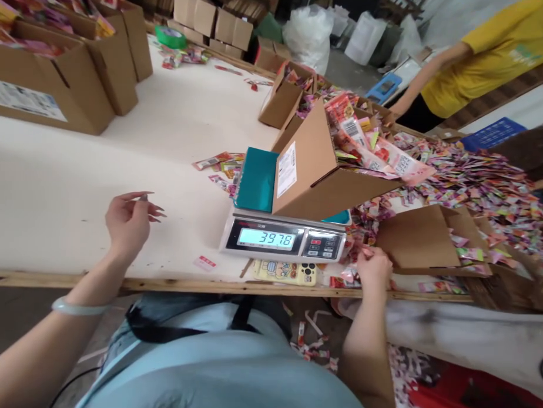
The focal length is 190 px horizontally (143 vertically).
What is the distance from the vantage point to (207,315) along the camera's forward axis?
0.328 m

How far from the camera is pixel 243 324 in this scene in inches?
12.62

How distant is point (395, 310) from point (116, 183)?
109.8 centimetres

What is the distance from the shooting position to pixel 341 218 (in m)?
0.417

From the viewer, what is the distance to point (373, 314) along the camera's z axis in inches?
14.12

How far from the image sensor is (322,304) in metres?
1.068

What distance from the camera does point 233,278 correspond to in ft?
1.262

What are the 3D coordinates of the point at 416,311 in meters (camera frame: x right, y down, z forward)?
(0.542, 0.530, 0.697)

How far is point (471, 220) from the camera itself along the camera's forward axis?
470mm

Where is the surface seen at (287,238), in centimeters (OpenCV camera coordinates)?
(3.3, 9.5, 39.3)

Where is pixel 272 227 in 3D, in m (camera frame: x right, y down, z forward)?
(0.002, 0.063, 0.383)

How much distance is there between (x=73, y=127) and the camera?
40.7 centimetres

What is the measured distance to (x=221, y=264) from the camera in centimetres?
38.6

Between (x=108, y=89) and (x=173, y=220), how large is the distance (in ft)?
1.353

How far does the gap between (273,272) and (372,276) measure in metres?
0.209

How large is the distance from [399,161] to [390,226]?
378 millimetres

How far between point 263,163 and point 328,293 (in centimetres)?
40.3

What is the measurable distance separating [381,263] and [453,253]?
0.467 ft
